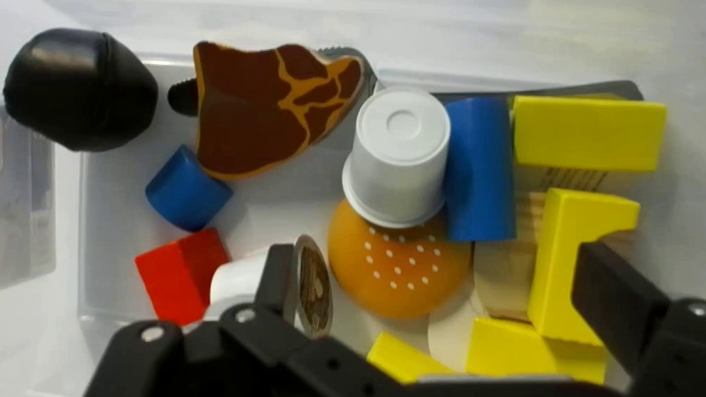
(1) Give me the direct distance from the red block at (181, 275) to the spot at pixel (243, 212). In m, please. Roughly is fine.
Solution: 0.05 metres
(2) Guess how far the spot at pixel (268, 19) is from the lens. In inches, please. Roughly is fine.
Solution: 10 inches
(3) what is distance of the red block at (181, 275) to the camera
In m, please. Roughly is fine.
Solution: 0.25 metres
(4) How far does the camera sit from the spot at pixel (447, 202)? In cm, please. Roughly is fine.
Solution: 23 centimetres
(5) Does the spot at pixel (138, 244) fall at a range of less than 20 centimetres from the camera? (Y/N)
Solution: N
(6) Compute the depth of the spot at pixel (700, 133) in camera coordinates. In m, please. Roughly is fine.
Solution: 0.24 metres
